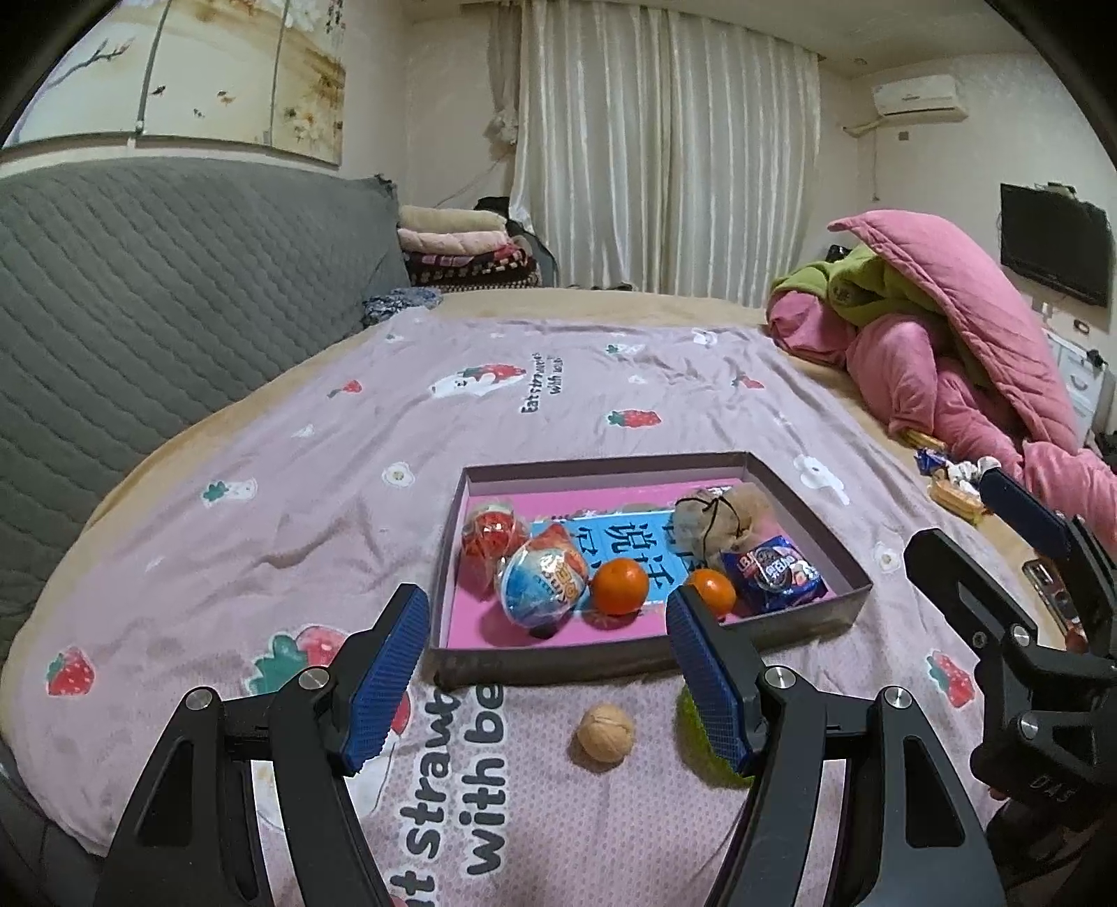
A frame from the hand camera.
Where is the walnut located with respect to the camera? Answer as x, y, z in centimeters, with axes x right, y down, z forward. (2.8, 12.6, 19.3)
Please provide the camera-relative position of the blue-and-red egg packet as an (x, y, z) triple in centimeters, using the convention x right, y down, z forward. (-0.5, 6.3, 25.2)
Where in 3D space is the brown pouch, relative to the camera? Use the camera axes x right, y down, z forward and give the answer in centimeters. (13.0, 3.2, 30.9)
